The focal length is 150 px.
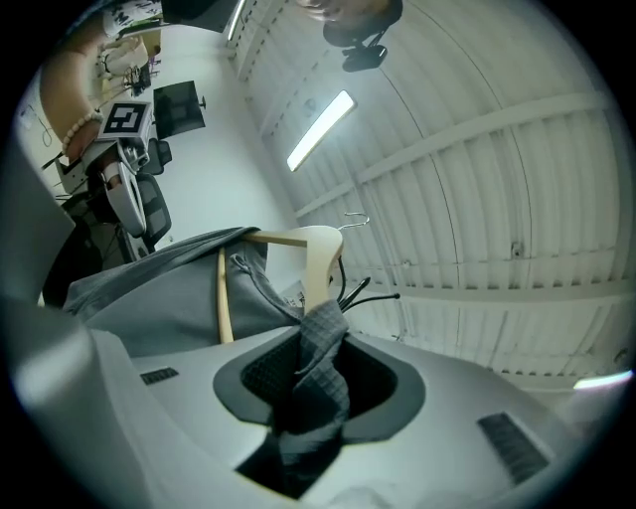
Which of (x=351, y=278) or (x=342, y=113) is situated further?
(x=351, y=278)

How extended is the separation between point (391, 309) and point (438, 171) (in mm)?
1985

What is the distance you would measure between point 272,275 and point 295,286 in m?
0.391

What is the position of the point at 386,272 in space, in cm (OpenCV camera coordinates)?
(81.1, 26.2, 175.5)

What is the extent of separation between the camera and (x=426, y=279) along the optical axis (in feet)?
5.027

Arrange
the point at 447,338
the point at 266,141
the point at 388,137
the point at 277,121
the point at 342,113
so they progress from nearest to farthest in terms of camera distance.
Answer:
the point at 342,113 → the point at 388,137 → the point at 447,338 → the point at 277,121 → the point at 266,141

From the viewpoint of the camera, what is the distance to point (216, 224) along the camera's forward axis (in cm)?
181.6

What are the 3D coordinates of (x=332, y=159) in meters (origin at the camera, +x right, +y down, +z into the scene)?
(0.153, -1.182, 1.739)

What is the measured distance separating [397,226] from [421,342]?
1.934 m

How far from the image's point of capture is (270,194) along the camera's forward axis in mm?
2336

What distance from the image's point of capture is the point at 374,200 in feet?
5.302

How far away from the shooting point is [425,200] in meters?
1.208

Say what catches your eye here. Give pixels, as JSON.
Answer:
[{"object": "cloth", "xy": [320, 348]}, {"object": "hanger", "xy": [318, 258]}]

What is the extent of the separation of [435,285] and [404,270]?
0.410 meters

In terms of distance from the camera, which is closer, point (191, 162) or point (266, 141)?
point (191, 162)

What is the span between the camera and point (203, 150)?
66.32 inches

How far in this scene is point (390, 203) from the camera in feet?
4.900

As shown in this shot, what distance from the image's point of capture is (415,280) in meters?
1.654
